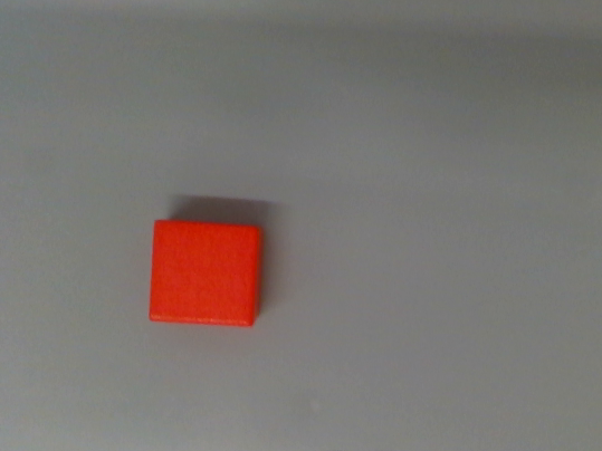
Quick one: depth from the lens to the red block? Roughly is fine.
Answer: 29 centimeters
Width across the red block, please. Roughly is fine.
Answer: 4 centimeters
